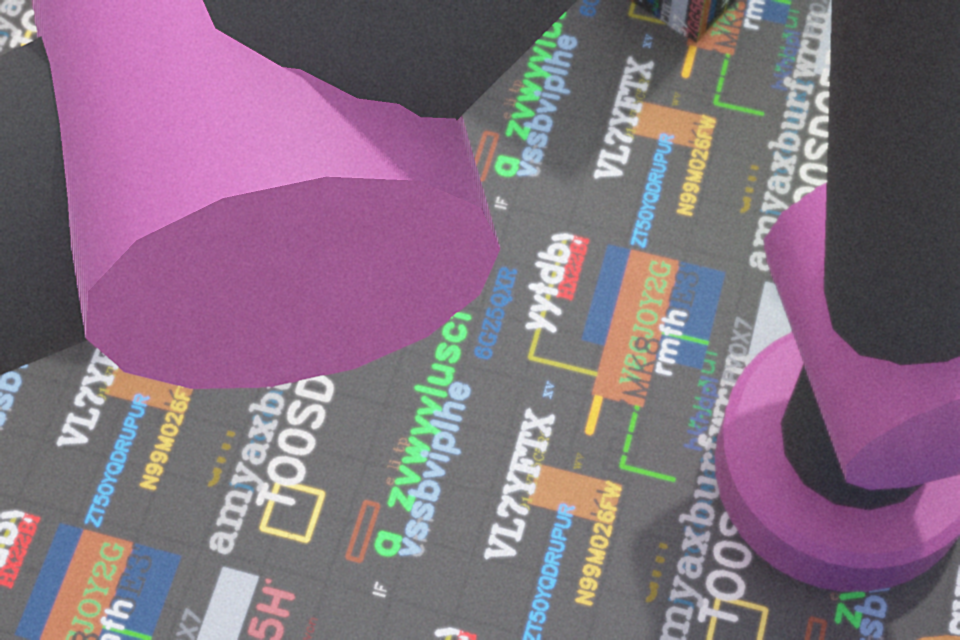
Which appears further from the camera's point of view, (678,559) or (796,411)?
(678,559)

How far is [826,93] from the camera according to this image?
28.04 inches

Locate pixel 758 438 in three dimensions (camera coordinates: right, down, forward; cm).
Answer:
(9.8, 4.2, 60.7)

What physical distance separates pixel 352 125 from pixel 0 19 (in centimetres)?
50.5

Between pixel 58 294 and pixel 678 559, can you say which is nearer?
pixel 58 294

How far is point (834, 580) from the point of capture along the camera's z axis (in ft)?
1.984

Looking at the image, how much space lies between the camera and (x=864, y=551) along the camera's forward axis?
0.588m

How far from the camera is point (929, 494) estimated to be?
597 mm

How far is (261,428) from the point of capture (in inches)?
25.49

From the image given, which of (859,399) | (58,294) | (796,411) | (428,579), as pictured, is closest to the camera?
(58,294)

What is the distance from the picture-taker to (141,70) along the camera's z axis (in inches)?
10.95

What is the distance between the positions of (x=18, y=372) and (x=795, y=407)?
294 mm

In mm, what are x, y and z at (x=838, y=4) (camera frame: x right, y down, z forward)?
(76, -67, 363)

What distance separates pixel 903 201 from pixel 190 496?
326mm

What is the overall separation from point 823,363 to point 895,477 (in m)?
0.047

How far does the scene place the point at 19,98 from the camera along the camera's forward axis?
299mm

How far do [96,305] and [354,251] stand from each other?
0.043 metres

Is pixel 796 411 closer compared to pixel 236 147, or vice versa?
pixel 236 147

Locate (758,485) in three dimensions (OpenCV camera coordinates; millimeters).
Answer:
(97, 58, 599)

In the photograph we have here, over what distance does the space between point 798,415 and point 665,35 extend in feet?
0.708

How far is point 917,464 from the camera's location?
52.1 cm

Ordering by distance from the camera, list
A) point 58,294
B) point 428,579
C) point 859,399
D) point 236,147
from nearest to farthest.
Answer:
point 236,147
point 58,294
point 859,399
point 428,579

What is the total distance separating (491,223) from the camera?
11.70 inches
